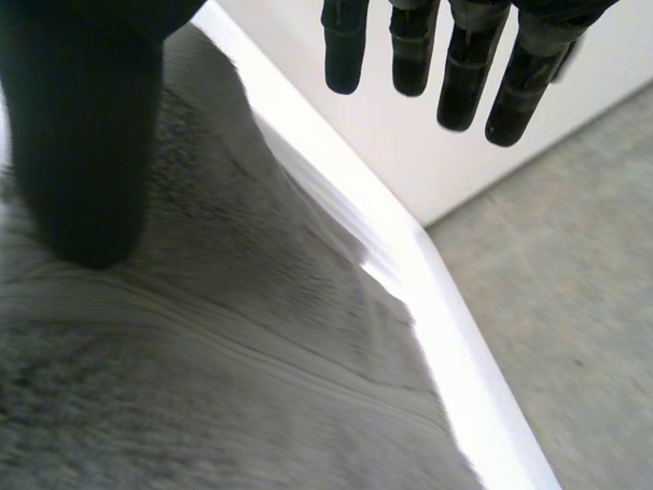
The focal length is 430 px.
<question>what is distance of the spot at pixel (650, 66) to the camera
A. 69 cm
B. 107 cm
C. 256 cm
D. 165 cm</question>
<answer>A</answer>
<question>What distance separates the spot at pixel (631, 58) from the camera?
A. 143 cm
B. 67 cm</question>
<answer>B</answer>
<question>Given the spot at pixel (531, 464) and the spot at pixel (556, 308), return the one closer to the camera.
A. the spot at pixel (556, 308)
B. the spot at pixel (531, 464)</question>
<answer>B</answer>
<question>How far does the spot at pixel (531, 280) lie from the point of view of this shot?
A. 106 cm
B. 68 cm</question>
<answer>B</answer>
<question>30 cm — is the spot at pixel (551, 349) closer than that to the camera?
A. Yes
B. No</question>
<answer>B</answer>
<question>What's the distance from my viewpoint to the spot at pixel (448, 148)?
A. 73 cm
B. 152 cm
C. 35 cm
D. 320 cm</question>
<answer>A</answer>
